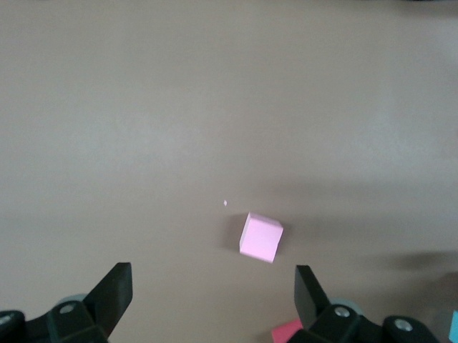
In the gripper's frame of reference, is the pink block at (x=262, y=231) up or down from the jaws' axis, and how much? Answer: Move 6.4cm down.
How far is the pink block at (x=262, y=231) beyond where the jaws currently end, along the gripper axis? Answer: I'd say 31.0cm.
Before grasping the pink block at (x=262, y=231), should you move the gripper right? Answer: yes
